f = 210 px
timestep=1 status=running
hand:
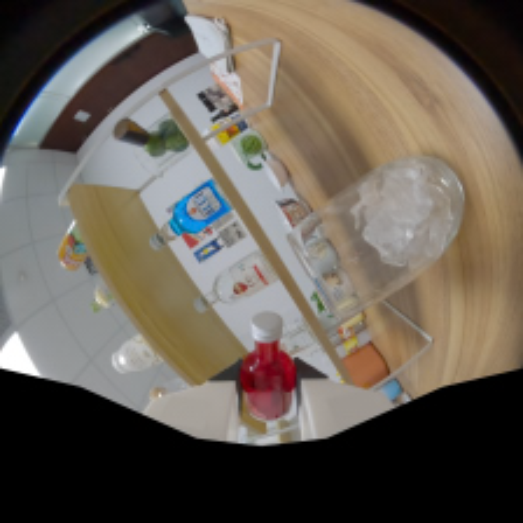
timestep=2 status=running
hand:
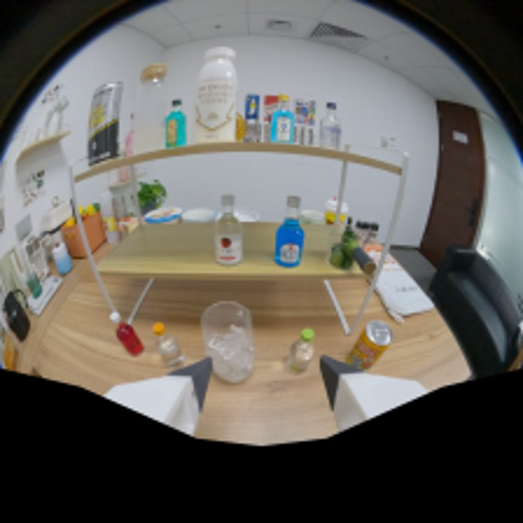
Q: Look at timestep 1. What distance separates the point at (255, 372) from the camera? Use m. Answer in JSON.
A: {"result_m": 0.100}
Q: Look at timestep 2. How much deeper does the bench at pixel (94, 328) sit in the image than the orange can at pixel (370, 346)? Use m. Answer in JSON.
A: {"result_m": 0.077}
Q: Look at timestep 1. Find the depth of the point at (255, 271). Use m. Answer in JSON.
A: {"result_m": 0.199}
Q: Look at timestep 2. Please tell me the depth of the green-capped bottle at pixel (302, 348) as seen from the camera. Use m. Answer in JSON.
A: {"result_m": 0.275}
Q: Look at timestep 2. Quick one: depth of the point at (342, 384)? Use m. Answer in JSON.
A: {"result_m": 0.085}
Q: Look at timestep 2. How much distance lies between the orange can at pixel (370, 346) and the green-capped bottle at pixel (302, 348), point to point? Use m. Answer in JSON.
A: {"result_m": 0.106}
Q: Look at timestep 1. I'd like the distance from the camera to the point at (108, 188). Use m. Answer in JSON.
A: {"result_m": 0.243}
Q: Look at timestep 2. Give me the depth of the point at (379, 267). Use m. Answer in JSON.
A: {"result_m": 0.279}
